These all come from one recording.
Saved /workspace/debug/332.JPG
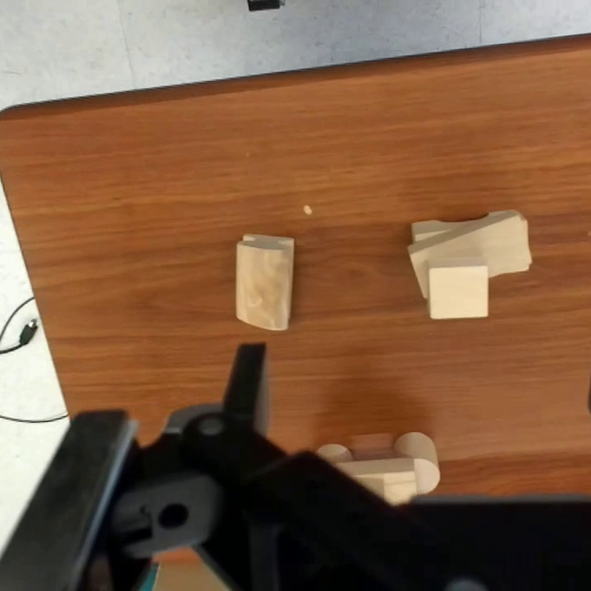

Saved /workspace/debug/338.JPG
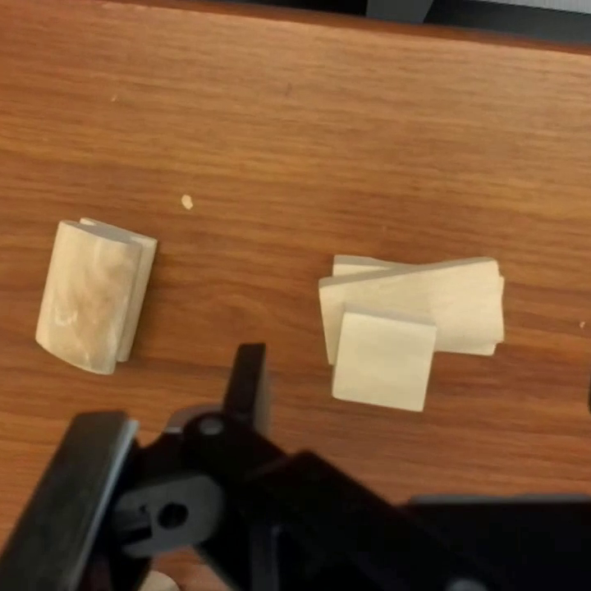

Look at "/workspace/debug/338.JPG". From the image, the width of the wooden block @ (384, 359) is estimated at 34 millimetres.
